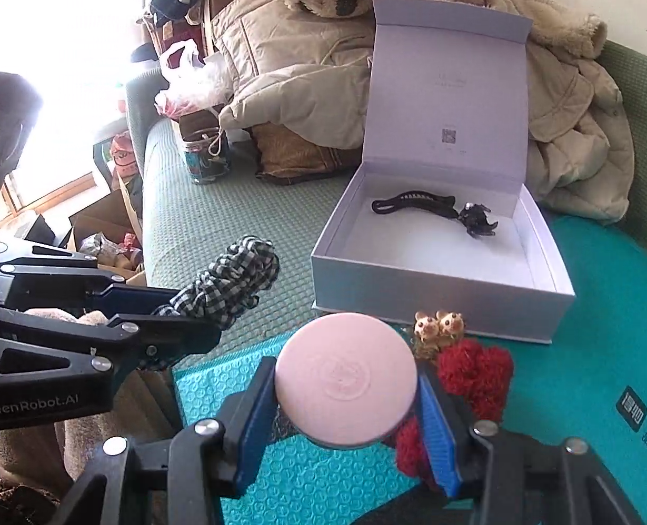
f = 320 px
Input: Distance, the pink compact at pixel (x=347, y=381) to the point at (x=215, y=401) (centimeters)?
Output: 16.3 centimetres
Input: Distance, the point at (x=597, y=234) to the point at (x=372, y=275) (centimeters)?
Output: 40.2 centimetres
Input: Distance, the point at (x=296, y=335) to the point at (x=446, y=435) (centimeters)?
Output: 6.4 centimetres
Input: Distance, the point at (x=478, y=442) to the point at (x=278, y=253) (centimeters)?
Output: 31.3 centimetres
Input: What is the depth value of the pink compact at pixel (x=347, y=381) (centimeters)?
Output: 10.3 centimetres
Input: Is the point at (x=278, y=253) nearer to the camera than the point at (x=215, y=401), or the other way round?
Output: the point at (x=215, y=401)
